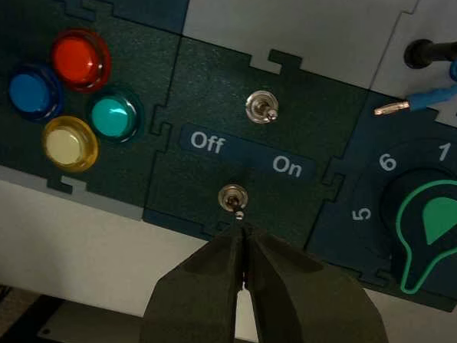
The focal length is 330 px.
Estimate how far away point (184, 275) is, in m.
0.087
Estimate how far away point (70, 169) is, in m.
0.190
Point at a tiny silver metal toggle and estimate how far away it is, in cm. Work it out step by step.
Location: (235, 199)
Edges: (218, 196), (246, 204)
Span in the image = sqrt((246 - 218)^2 + (204 - 196)^2) = 29 px
Physical span ≈ 1.7 cm
Depth = focal length * physical span / span in the image = 330 * 1.7 / 29 = 19.3 cm
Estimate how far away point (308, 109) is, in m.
0.171
